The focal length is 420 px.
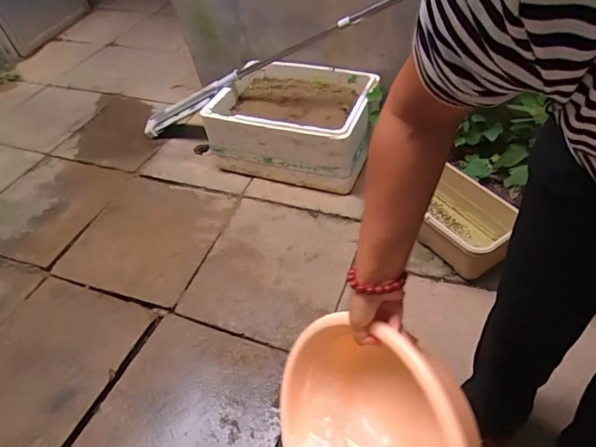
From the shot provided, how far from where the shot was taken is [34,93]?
2.462 metres

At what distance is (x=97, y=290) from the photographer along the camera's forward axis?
1.453m

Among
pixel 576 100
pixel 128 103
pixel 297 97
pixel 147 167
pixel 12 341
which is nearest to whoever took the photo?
pixel 576 100

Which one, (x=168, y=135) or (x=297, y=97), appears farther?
(x=168, y=135)

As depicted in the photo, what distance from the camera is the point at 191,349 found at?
1251 millimetres

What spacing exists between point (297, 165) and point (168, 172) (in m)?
0.609

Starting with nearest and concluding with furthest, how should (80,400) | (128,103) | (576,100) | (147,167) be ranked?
(576,100)
(80,400)
(147,167)
(128,103)

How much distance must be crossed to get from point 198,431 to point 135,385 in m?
0.245

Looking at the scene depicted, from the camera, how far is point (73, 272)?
1.515 meters

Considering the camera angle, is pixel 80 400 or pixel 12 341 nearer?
pixel 80 400

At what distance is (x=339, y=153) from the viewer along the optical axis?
141.0 centimetres

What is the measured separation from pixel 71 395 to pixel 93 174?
98.2 cm

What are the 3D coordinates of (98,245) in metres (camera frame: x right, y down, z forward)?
(-0.726, 0.080, 1.596)

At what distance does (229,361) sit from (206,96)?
3.610 ft

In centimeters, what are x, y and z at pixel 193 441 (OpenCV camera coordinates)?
(-25.9, 54.6, 107.2)

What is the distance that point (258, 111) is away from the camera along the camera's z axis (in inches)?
64.99

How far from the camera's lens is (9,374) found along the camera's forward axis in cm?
129.5

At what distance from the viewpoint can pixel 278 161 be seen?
1562 millimetres

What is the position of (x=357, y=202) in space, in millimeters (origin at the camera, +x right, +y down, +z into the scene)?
(217, -78, 1500)

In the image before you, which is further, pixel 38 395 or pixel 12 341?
pixel 12 341

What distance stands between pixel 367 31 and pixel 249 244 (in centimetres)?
84.1

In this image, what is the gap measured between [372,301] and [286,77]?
1.437m

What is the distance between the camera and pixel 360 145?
144.9 cm
